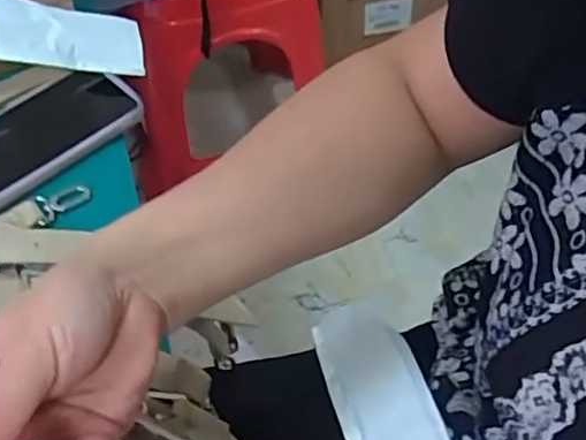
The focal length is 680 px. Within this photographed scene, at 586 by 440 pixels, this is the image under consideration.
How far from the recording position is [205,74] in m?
1.55

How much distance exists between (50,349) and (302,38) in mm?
1030

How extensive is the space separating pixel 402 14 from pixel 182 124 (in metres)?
0.64

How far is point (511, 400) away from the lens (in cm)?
28.5

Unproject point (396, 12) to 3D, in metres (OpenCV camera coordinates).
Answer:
(0.227, -0.464, 1.560)

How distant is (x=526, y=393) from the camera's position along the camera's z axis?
27.6 centimetres

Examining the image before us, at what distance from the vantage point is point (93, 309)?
10.51 inches

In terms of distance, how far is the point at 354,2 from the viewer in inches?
59.99

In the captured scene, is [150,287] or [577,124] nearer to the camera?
[577,124]

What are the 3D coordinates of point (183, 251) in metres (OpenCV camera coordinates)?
(-0.051, 0.015, 0.309)

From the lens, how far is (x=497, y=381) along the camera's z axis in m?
0.29

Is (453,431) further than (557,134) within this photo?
Yes

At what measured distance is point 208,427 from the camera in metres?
0.38

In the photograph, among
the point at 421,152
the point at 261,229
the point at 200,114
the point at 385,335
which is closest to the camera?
the point at 261,229

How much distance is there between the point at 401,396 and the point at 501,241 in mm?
196

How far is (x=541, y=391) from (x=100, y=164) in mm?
350

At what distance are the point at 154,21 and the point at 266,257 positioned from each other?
81.6cm

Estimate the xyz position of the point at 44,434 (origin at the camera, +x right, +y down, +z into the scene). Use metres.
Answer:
(-0.102, 0.088, 0.266)

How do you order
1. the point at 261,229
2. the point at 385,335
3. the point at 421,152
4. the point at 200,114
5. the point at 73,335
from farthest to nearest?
the point at 200,114 > the point at 385,335 > the point at 421,152 > the point at 261,229 > the point at 73,335

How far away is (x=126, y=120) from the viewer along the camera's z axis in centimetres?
51.2

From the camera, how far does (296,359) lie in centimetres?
57.4

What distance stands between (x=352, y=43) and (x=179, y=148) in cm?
56.0
